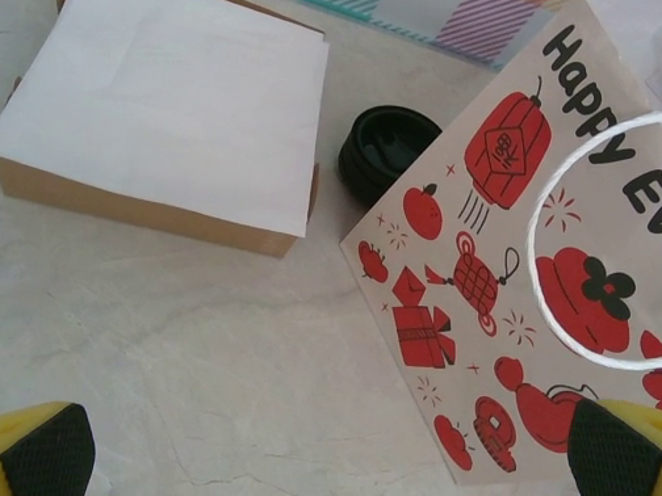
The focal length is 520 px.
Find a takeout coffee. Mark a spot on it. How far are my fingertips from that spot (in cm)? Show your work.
Where the fingertips would meet: at (330, 429), depth ≈ 9.3 cm
Takeout coffee: at (373, 164), depth ≈ 42.0 cm
Forward = object depth − fingertip depth = 42.0 − 9.3 = 32.7 cm
Right of the fingertips ≈ 3.8 cm
Down from the fingertips ≈ -9.2 cm
Straight-line distance = √(forward² + right² + down²) = √(32.7² + 3.8² + (-9.2)²) = 34.2 cm
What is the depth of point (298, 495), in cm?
33.8
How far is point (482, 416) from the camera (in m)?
0.341
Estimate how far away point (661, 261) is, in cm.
21.2
